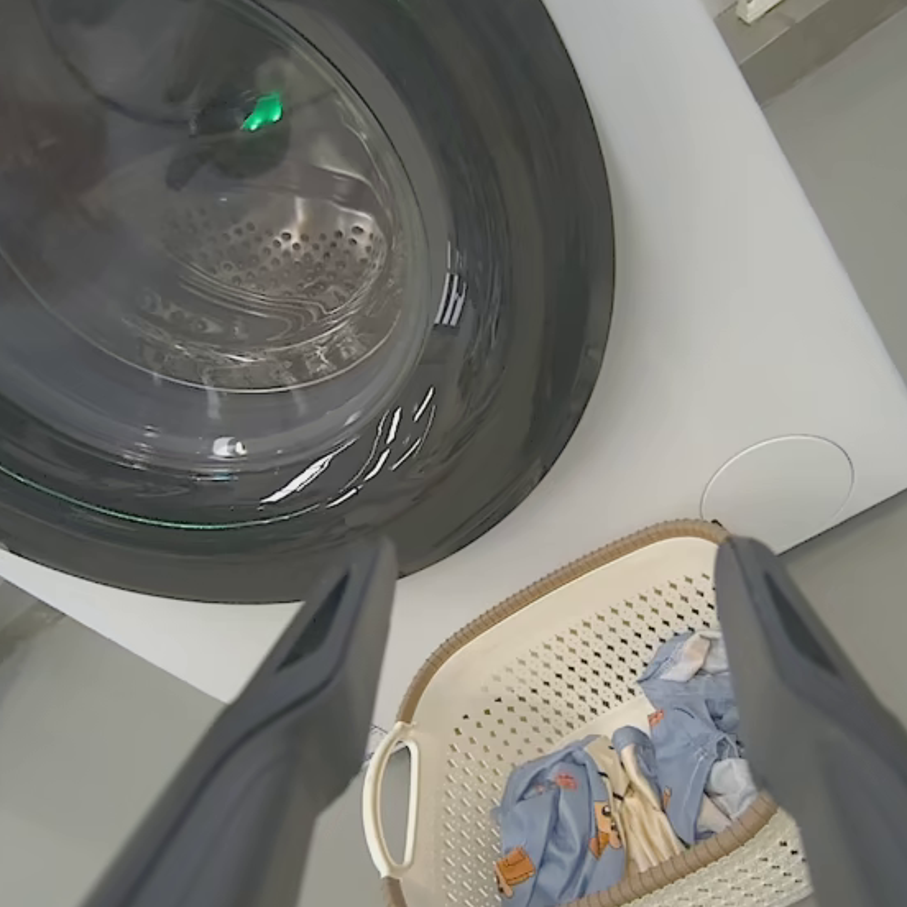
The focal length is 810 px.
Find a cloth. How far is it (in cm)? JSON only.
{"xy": [562, 847], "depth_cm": 48.7}
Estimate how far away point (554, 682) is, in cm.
60.6
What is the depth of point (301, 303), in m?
0.49
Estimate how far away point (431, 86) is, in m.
0.35
